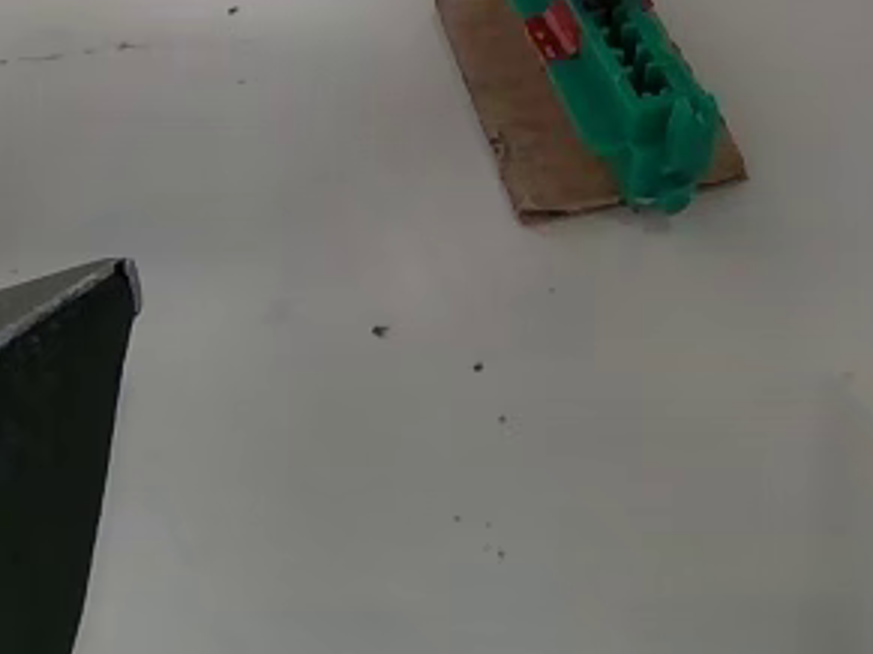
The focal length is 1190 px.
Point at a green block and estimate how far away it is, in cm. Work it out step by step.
Pixel: (640, 109)
Edges: (550, 77), (650, 11)
Size in the image = sqrt((650 - 550)^2 + (77 - 11)^2) = 120 px
True size ≈ 1.4 cm
Distance = focal length * true size / size in the image = 1190 * 1.4 / 120 = 13.9 cm
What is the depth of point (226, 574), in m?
0.106
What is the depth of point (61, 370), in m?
0.083
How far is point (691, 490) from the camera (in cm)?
11.3
